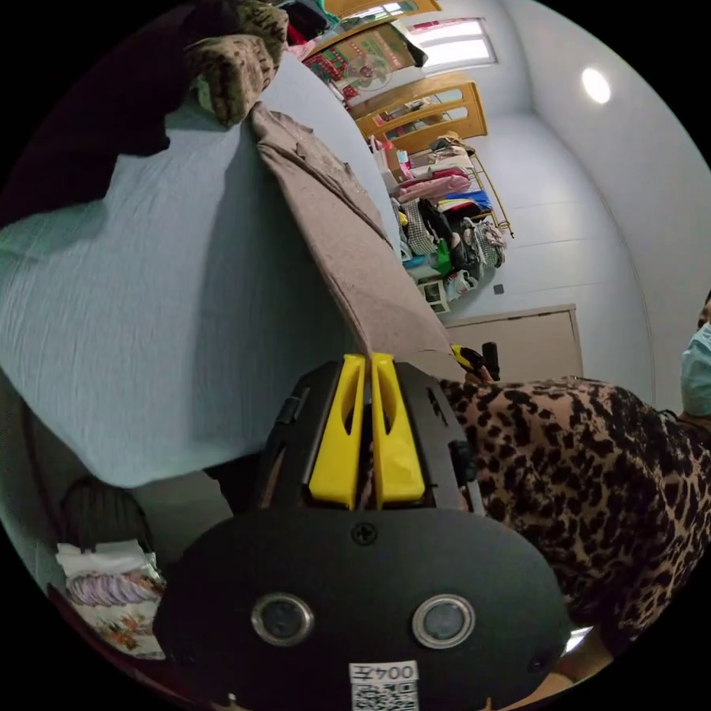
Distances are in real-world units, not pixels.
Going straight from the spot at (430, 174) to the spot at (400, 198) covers 0.5 m.
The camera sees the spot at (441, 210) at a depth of 1.9 m.
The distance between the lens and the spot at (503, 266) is 2.1 m.
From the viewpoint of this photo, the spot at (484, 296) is 2.2 m away.
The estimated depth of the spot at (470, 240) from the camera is 1.8 m.
